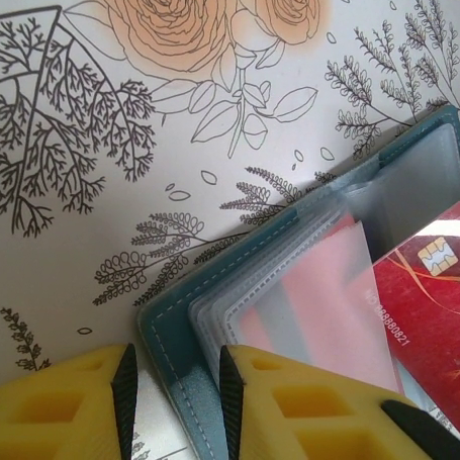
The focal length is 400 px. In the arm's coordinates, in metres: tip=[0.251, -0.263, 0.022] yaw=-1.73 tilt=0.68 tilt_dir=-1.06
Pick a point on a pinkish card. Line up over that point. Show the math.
Pinkish card: at (320, 297)
Going straight down, the gripper lands at: (171, 356)
Error right in the image: about 0.040 m
Error up in the image: about 0.011 m
Image right, in the arm's axes = (cos(yaw), sin(yaw)) = (cos(-1.73), sin(-1.73)) = (-0.159, -0.987)
Image up, in the arm's axes = (-sin(yaw), cos(yaw)) = (0.987, -0.159)
Move = error right * image right + error up * image up = 0.040 * (-0.159, -0.987) + 0.011 * (0.987, -0.159) = (0.004, -0.041) m
Target = tip + move = (0.251, -0.263) + (0.004, -0.041) = (0.255, -0.304) m
Distance to move = sqrt(0.004^2 + (-0.041)^2) = 0.041 m
Lined up to begin with (within 0.02 m)? 0.041 >= 0.02, so no
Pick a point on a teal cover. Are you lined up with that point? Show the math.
Teal cover: at (179, 334)
Going straight down, the gripper lands at: (171, 356)
Error right in the image: about 0.002 m
Error up in the image: about 0.005 m
Image right, in the arm's axes = (cos(yaw), sin(yaw)) = (cos(-1.73), sin(-1.73)) = (-0.159, -0.987)
Image up, in the arm's axes = (-sin(yaw), cos(yaw)) = (0.987, -0.159)
Move = error right * image right + error up * image up = 0.002 * (-0.159, -0.987) + 0.005 * (0.987, -0.159) = (0.005, -0.003) m
Target = tip + move = (0.251, -0.263) + (0.005, -0.003) = (0.256, -0.266) m
Distance to move = sqrt(0.005^2 + (-0.003)^2) = 0.006 m
Lined up (within 0.02 m)? 0.006 < 0.02, so yes
